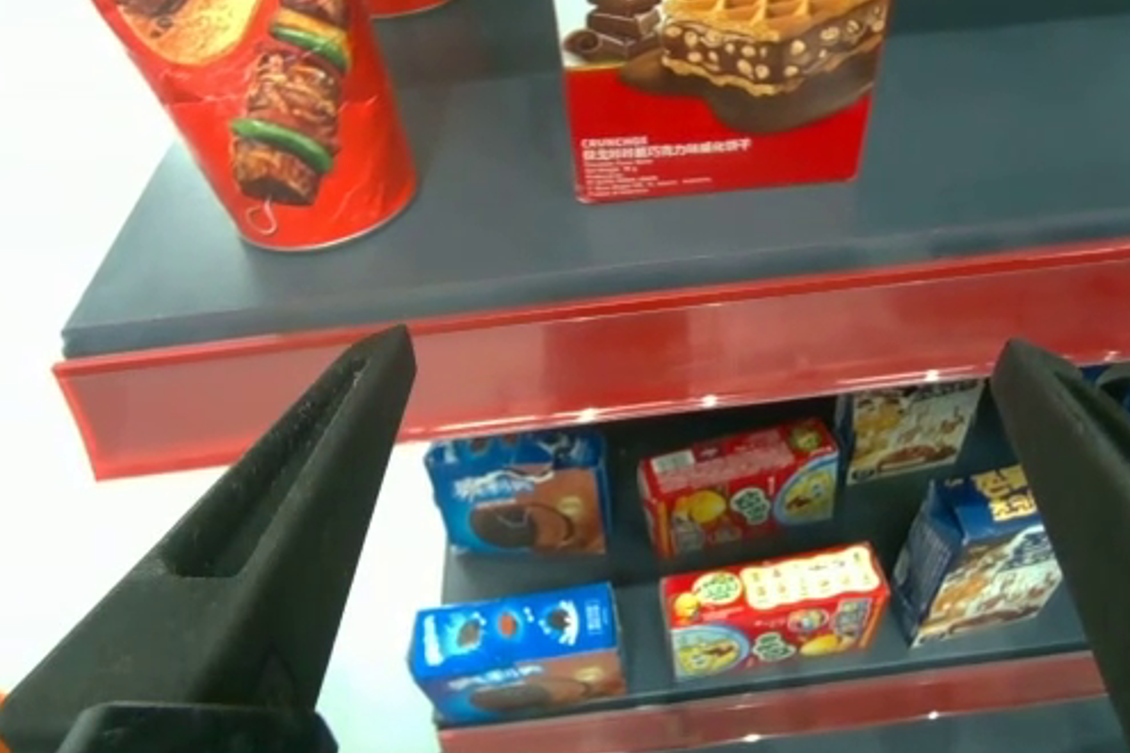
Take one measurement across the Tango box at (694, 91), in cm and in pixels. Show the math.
Actual size: about 9.5 cm
Edge pixels: (567, 91), (870, 91)
Size in the image = 870 - 567 = 303 px
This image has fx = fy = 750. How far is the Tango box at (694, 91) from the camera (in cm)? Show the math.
Depth = focal length * actual size / size in the image = 750 * 9.5 / 303 = 23.5 cm
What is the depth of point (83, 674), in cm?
6.9
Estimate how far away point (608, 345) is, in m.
0.235
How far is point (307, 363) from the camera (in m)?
0.232
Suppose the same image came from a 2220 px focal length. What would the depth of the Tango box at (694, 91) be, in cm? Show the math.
Depth = focal length * actual size / size in the image = 2220 * 9.5 / 303 = 69.6 cm
